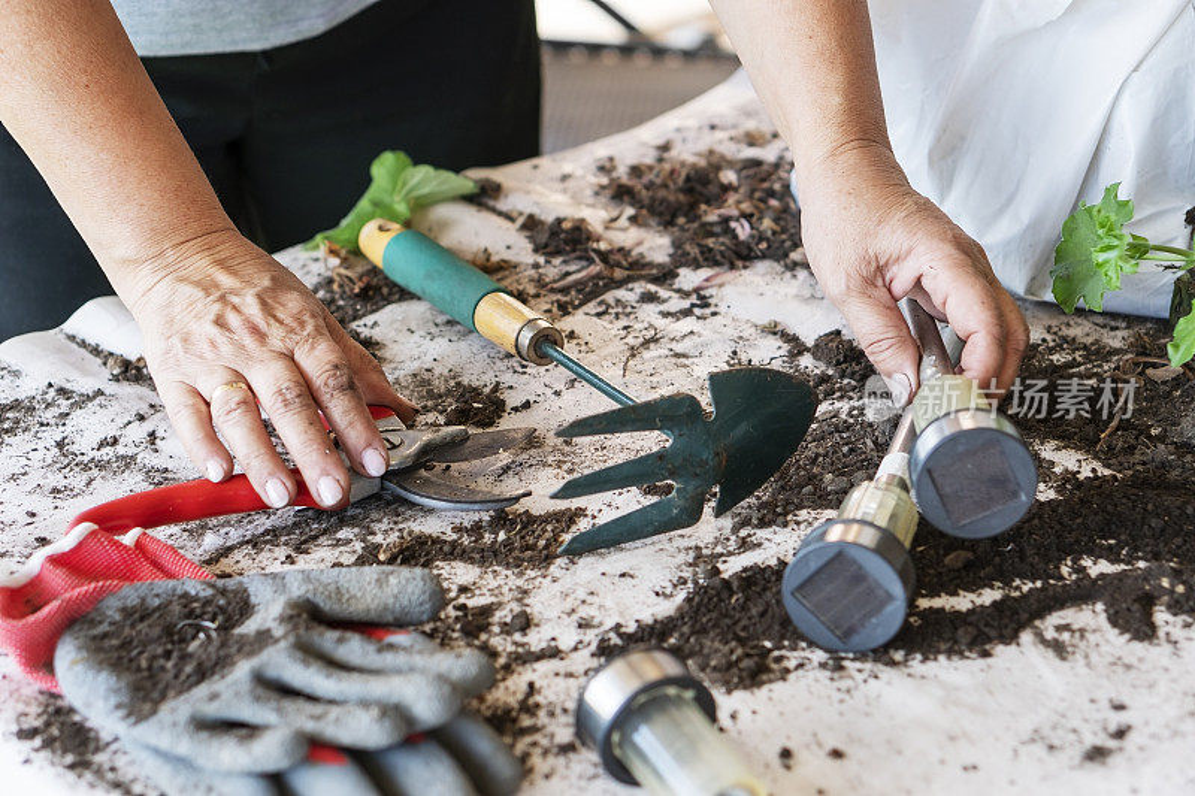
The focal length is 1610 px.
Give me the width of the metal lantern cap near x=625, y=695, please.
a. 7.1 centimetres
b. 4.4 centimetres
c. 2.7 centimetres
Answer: b.
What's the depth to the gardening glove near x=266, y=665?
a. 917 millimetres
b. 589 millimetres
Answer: b.
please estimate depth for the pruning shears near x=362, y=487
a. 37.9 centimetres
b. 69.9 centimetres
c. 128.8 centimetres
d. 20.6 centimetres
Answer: b.
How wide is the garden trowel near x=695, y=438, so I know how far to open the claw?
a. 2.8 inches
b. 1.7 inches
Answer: a.
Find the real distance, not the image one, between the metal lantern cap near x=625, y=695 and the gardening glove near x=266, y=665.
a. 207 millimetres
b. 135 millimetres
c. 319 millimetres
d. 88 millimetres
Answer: b.
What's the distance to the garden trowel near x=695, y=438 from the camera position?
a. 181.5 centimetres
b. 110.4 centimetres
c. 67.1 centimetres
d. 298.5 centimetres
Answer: c.
